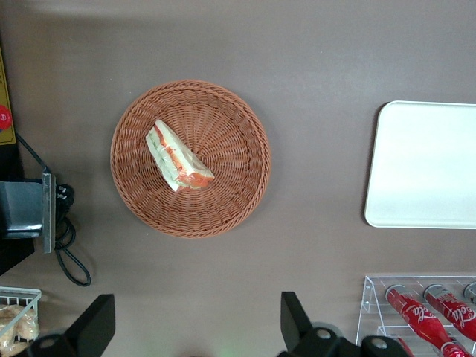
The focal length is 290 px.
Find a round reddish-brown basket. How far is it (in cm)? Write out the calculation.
Position in the image: (230, 149)
Edges: (110, 159), (271, 159)
Apparent size = 271 - 110 = 161 px
Physical size ≈ 29.4 cm
Distance from the camera = focal length · physical size / apparent size = 290 · 29.4 / 161 = 53.0 cm
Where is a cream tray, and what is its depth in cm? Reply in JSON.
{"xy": [428, 164], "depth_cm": 59.9}
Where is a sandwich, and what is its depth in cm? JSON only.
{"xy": [177, 158], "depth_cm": 47.9}
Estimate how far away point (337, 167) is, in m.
0.59
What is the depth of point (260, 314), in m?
0.66
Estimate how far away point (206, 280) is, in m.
0.64
